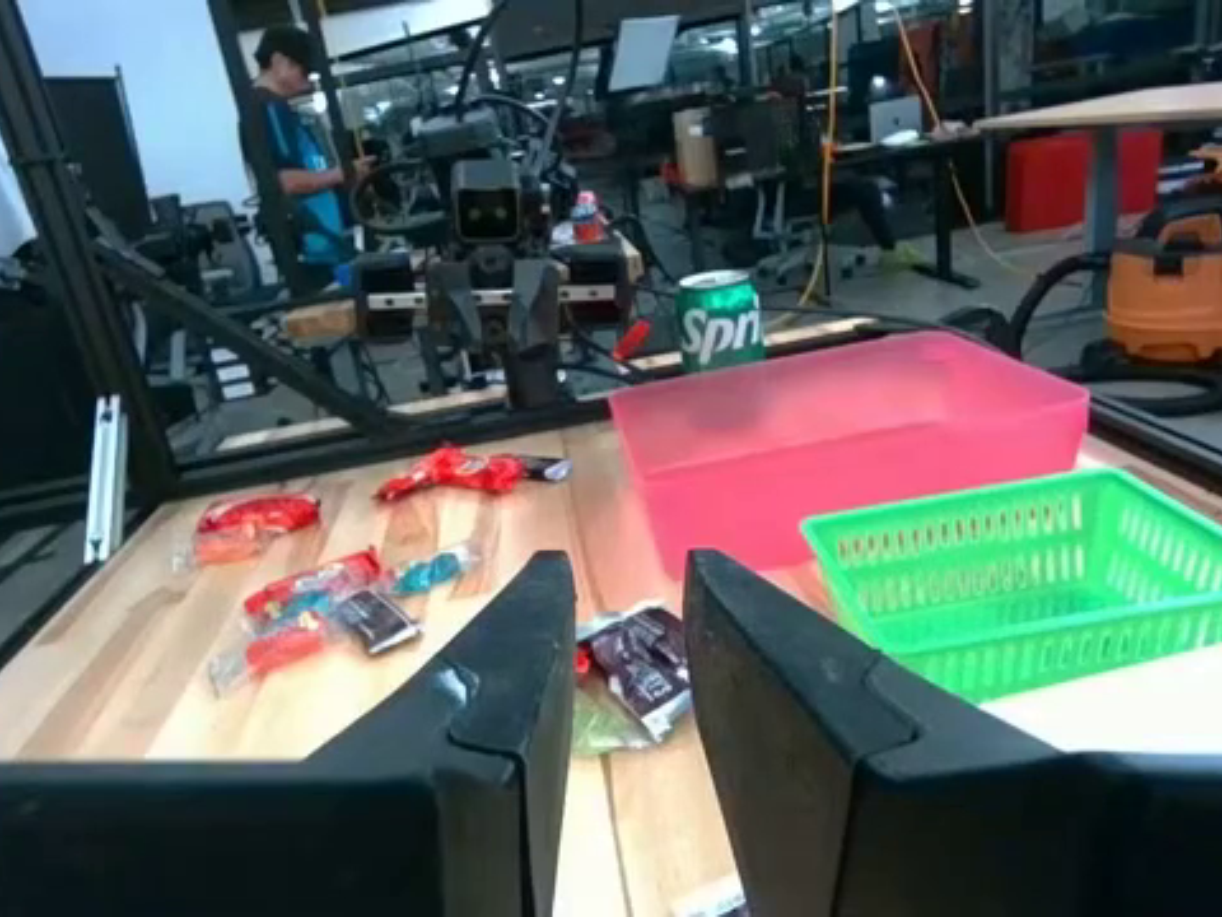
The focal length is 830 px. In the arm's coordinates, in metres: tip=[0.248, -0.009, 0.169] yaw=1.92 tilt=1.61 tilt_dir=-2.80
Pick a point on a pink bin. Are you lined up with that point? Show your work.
Pink bin: at (808, 462)
Spot straight below the gripper: below the image
Offset right in the image ≈ 0.099 m
Offset up in the image ≈ 0.321 m
Image right, in the arm's axes = (cos(yaw), sin(yaw)) = (cos(1.92), sin(1.92)) = (-0.342, 0.940)
Image up, in the arm's axes = (-sin(yaw), cos(yaw)) = (-0.940, -0.342)
Move = offset right · image right + offset up · image up = 0.099 · (-0.342, 0.940) + 0.321 · (-0.940, -0.342) = (-0.336, -0.017) m
Goal = tip + move = (0.248, -0.009) + (-0.336, -0.017) = (-0.088, -0.026) m
Length of the move = √((-0.336)² + (-0.017)²) = 0.336 m
Lined up (within 0.02 m)? 0.336 ≥ 0.02, so no
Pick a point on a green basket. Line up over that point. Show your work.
Green basket: at (1027, 584)
Spot straight below the gripper: below the image
Offset right in the image ≈ 0.183 m
Offset up in the image ≈ 0.256 m
Image right, in the arm's axes = (cos(yaw), sin(yaw)) = (cos(1.92), sin(1.92)) = (-0.342, 0.940)
Image up, in the arm's axes = (-sin(yaw), cos(yaw)) = (-0.940, -0.342)
Move = offset right · image right + offset up · image up = 0.183 · (-0.342, 0.940) + 0.256 · (-0.940, -0.342) = (-0.303, 0.084) m
Goal = tip + move = (0.248, -0.009) + (-0.303, 0.084) = (-0.055, 0.075) m
Length of the move = √((-0.303)² + 0.084²) = 0.314 m
Lined up already (within 0.02 m)? 0.314 ≥ 0.02, so no
